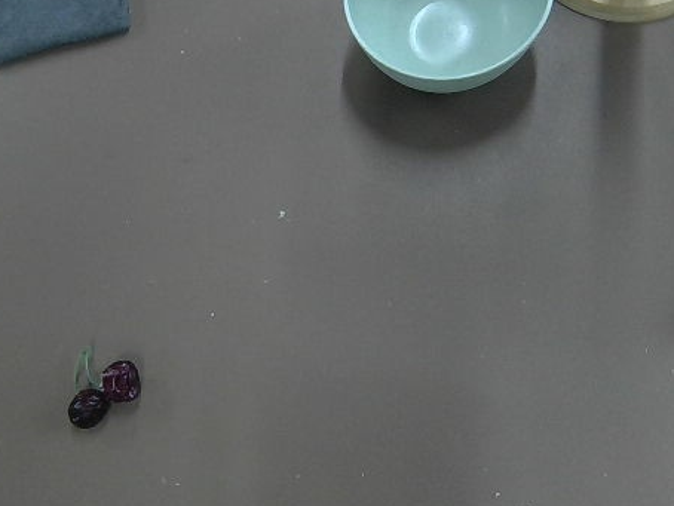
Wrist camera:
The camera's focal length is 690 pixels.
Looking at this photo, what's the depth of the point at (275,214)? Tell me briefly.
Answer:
The distance between the lens and the point at (275,214) is 0.483 m.
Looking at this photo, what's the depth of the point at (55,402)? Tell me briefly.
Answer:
The distance between the lens and the point at (55,402) is 0.474 m.
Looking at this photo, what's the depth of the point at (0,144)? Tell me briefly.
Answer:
The distance between the lens and the point at (0,144) is 0.532 m.
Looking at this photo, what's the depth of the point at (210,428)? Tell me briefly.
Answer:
The distance between the lens and the point at (210,428) is 0.453 m.
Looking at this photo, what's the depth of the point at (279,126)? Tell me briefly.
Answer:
The distance between the lens and the point at (279,126) is 0.499 m.
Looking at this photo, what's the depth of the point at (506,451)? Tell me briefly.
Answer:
The distance between the lens and the point at (506,451) is 0.422 m.
